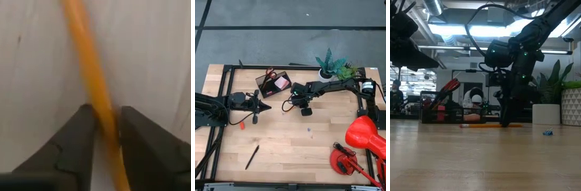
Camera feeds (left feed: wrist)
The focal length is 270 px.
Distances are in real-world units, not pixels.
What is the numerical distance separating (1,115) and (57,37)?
0.117ft

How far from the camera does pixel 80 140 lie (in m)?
0.077

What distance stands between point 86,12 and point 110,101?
0.034 m

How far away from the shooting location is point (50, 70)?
0.322 ft

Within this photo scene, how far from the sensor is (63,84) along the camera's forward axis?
0.099 metres

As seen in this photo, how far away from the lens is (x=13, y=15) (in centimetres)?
9.5

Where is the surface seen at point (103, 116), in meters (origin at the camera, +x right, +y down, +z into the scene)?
(0.003, 0.008, 0.101)

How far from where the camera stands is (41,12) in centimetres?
9.5

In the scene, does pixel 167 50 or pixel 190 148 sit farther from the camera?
pixel 167 50

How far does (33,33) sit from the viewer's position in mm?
96

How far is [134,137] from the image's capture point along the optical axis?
0.083 m

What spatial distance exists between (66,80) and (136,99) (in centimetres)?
2.7

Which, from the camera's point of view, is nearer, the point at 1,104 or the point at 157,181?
the point at 157,181

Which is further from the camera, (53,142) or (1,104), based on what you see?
(1,104)

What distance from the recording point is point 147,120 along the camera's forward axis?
93 millimetres

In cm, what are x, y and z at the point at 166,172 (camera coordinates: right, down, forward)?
(1.5, 1.7, 6.2)

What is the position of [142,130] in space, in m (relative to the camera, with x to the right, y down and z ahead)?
(0.014, 0.011, 0.084)

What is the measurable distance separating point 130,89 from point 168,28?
0.086 ft

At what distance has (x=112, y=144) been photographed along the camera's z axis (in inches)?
4.08

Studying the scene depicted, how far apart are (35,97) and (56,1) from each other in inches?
1.39

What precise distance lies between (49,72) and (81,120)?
0.071 ft
